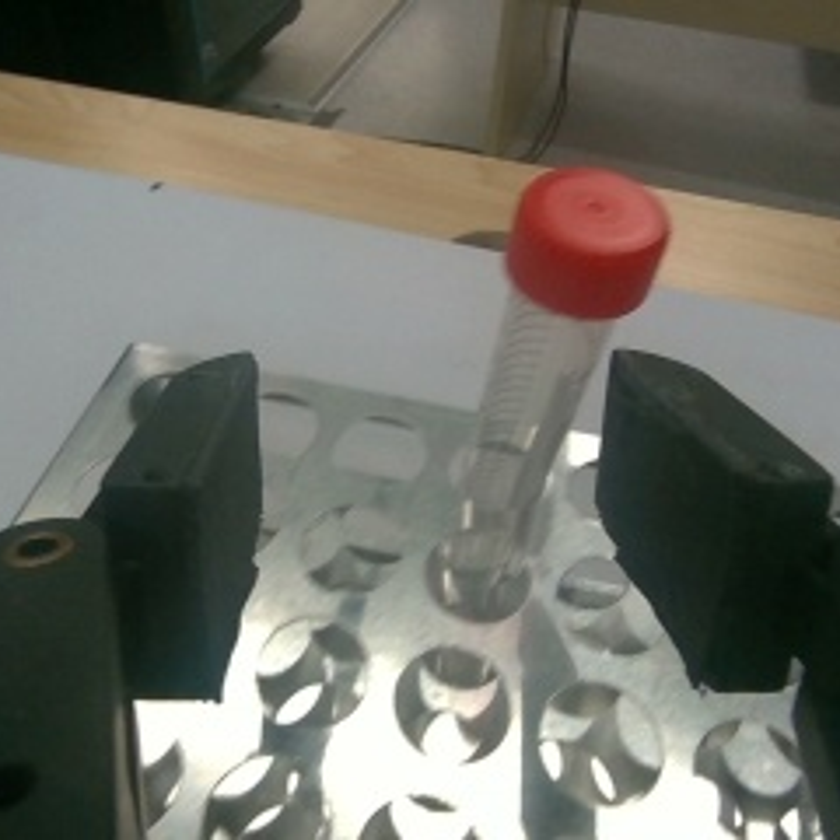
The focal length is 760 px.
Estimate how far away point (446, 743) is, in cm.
11.6
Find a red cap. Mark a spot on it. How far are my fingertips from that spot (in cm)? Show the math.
Where the fingertips would meet: pixel (437, 463), depth ≈ 11.2 cm
Red cap: pixel (593, 229), depth ≈ 10.0 cm
Forward = object depth - fingertip depth = 10.0 - 11.2 = -1.2 cm
Right of the fingertips ≈ 2.0 cm
Down from the fingertips ≈ -3.2 cm
Distance = √(forward² + right² + down²) = √((-1.2)² + 2.0² + (-3.2)²) = 4.0 cm
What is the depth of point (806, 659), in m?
0.076
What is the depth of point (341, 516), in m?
0.145
